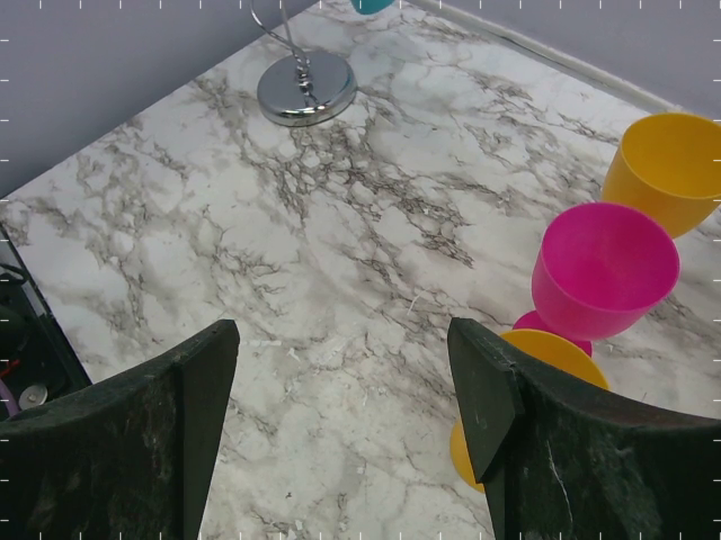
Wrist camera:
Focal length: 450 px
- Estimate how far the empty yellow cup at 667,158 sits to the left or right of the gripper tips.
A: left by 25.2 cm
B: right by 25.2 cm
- B
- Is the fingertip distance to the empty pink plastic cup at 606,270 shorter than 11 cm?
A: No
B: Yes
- A
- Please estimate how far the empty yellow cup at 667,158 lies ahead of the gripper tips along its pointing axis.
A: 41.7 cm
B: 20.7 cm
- B
